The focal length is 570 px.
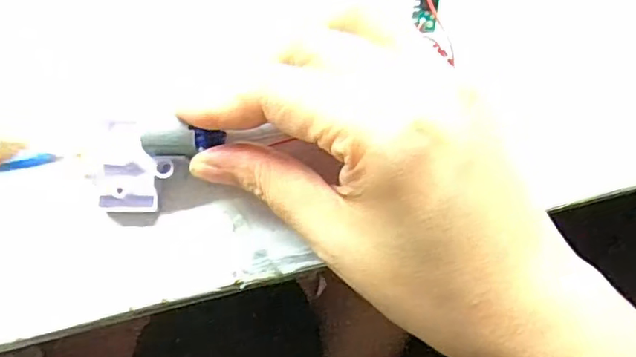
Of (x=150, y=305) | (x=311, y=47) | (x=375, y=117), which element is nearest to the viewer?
(x=375, y=117)

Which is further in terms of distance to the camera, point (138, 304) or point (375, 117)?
point (138, 304)

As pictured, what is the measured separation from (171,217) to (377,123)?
98 mm

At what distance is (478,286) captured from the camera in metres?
0.152

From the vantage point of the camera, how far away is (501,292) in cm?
15.4

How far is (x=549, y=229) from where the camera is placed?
182 mm

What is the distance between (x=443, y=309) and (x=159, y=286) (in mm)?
102

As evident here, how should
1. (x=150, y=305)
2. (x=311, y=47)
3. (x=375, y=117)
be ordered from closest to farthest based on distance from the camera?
(x=375, y=117), (x=311, y=47), (x=150, y=305)

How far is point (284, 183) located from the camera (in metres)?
0.177

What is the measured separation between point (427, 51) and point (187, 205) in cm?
10.1

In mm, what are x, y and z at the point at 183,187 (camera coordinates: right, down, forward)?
(-49, 3, 210)

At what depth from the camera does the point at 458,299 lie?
0.503ft

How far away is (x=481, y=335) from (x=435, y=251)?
0.098 feet

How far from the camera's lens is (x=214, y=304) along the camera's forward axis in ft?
1.275

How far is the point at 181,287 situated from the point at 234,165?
5.1 centimetres

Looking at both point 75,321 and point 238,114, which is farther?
point 75,321

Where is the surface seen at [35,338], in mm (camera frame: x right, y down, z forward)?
(-98, 56, 203)

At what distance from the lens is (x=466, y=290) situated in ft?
0.498

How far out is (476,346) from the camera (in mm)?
160

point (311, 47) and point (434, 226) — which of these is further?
point (311, 47)

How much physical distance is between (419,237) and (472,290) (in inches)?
0.84

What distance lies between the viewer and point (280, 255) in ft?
0.660

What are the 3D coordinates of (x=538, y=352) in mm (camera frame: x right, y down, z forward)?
(63, 49, 160)
